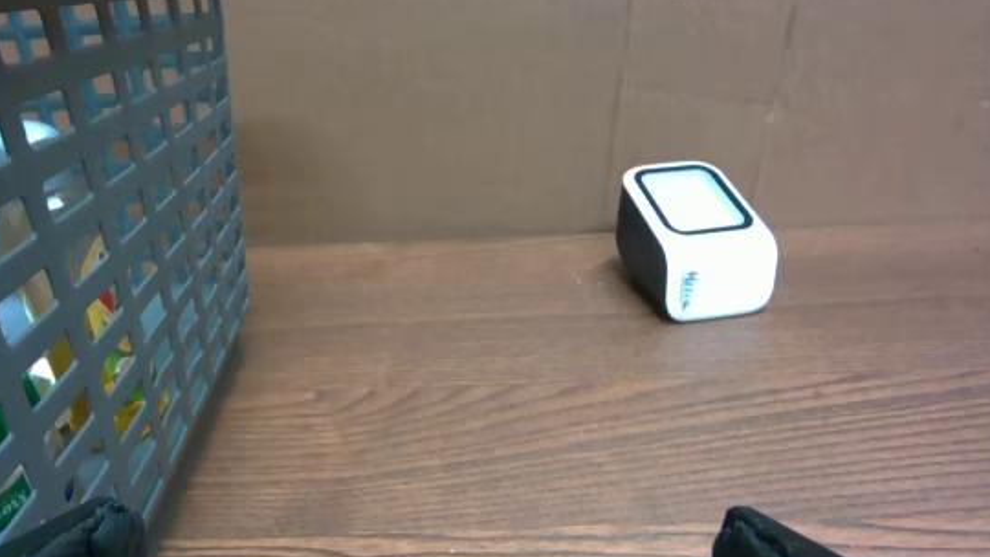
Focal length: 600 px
the scanner_width ... 122 mm
the scanner depth ... 441 mm
